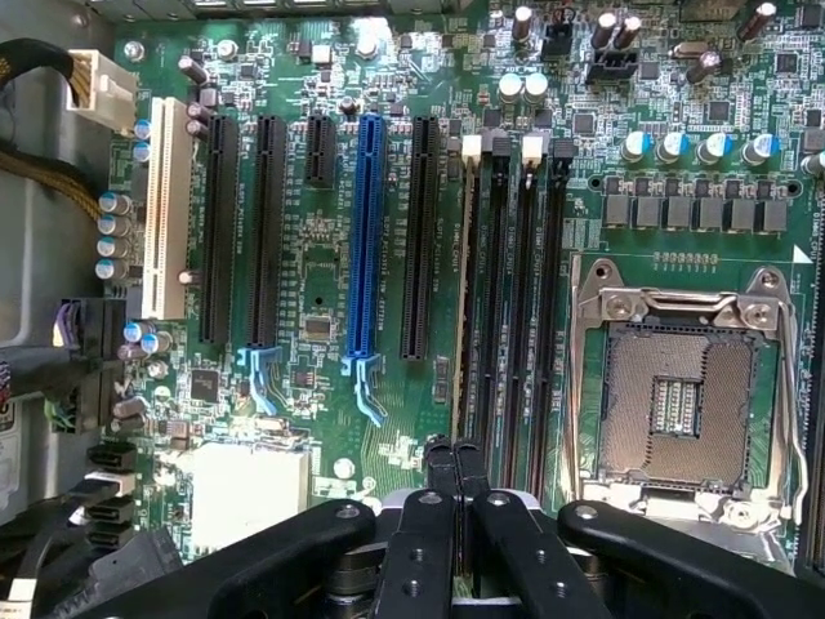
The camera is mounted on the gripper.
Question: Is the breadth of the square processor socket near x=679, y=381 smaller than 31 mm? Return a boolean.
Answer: false

